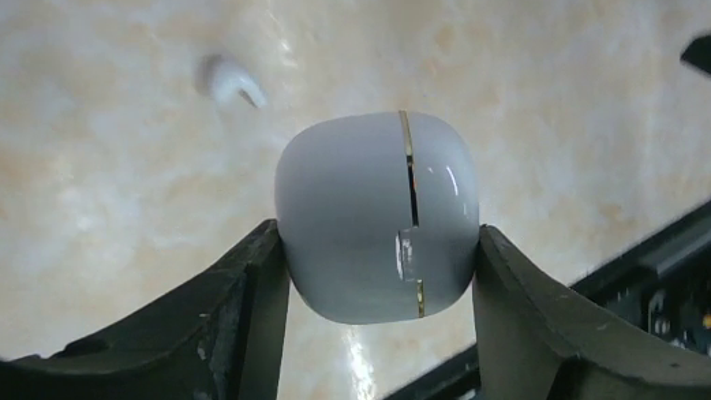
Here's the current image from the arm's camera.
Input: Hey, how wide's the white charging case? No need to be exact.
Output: roughly 4 centimeters
